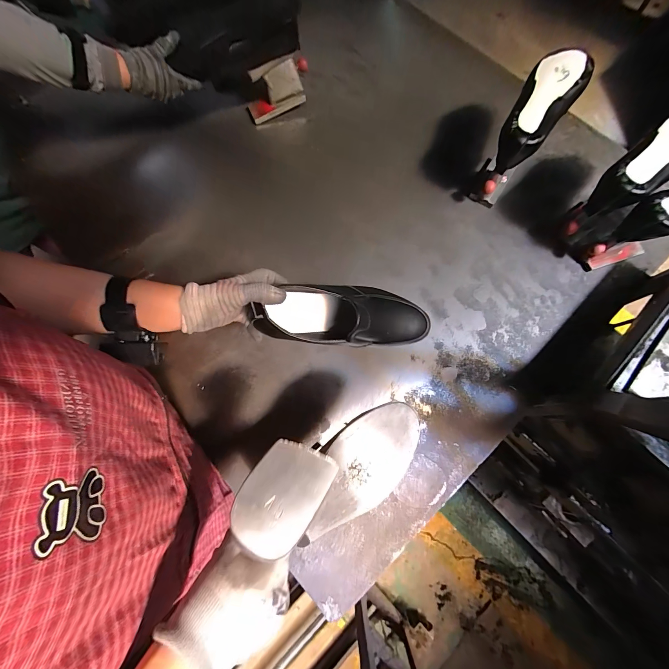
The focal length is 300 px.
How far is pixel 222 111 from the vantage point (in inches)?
29.77

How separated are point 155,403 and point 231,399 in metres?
0.177

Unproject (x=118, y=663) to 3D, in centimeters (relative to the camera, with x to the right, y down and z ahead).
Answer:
(-16.7, 25.4, 23.0)

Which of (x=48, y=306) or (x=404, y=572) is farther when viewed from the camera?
(x=404, y=572)

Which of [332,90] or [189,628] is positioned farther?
[332,90]

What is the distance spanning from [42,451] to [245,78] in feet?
2.684

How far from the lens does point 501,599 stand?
1085mm

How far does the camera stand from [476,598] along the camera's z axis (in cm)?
108.8

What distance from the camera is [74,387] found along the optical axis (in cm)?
23.1

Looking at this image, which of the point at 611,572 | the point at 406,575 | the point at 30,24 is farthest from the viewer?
the point at 406,575

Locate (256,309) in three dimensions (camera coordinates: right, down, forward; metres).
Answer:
(-0.097, -0.031, 0.371)

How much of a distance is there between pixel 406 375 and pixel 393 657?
0.770m

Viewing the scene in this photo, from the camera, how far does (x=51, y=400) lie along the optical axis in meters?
0.209

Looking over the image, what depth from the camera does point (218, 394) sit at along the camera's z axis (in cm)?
56.8

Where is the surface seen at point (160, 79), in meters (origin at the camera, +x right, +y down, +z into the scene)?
(-0.334, -0.490, 0.572)

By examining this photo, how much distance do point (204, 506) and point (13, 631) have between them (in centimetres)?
27.6

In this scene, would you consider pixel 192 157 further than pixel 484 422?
Yes

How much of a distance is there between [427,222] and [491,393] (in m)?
0.394

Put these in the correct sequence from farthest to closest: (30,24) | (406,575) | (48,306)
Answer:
(406,575) → (30,24) → (48,306)

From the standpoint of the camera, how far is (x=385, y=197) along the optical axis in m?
0.736

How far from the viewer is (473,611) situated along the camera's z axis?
3.524ft

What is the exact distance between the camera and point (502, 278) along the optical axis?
0.648 metres

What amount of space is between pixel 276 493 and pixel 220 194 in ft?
2.819
